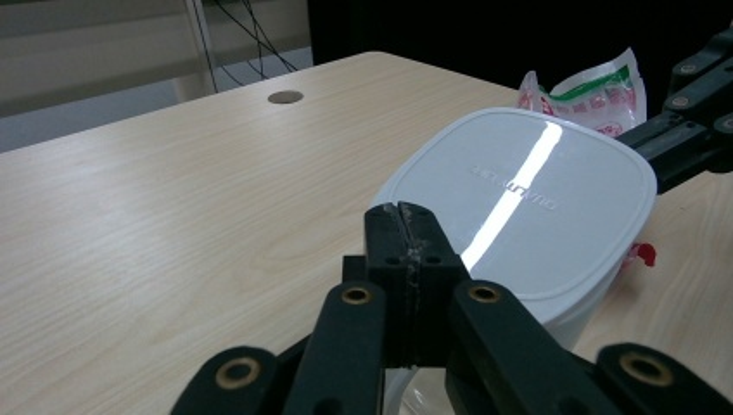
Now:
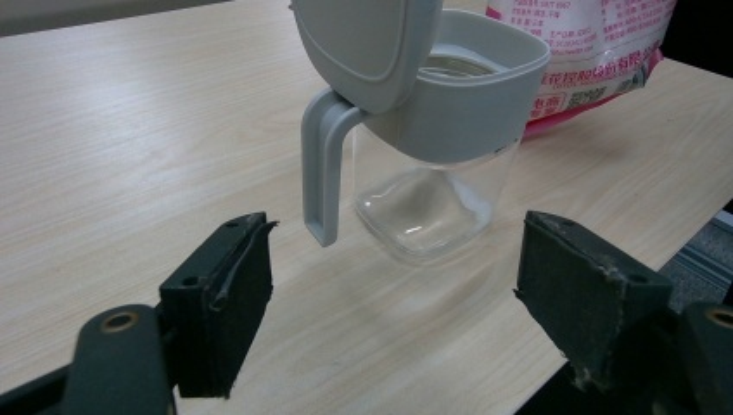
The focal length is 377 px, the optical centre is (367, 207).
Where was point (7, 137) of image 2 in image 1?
out of view
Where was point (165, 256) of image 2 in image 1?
out of view
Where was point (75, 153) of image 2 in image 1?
[44, 329]
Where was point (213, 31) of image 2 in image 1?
[195, 136]
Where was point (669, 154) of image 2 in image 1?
[697, 258]
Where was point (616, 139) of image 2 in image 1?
[638, 242]
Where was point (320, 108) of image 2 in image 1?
hidden
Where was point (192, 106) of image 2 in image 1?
[181, 243]
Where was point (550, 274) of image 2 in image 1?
on the gripper
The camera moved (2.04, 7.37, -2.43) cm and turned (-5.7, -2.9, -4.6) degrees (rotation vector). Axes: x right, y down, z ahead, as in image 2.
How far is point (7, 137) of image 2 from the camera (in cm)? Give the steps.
In image 1: out of view, so can't triangulate
Depth ≈ 27.3 cm
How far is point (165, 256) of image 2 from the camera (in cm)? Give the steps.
In image 1: out of view, so can't triangulate
Depth ≈ 20.1 cm
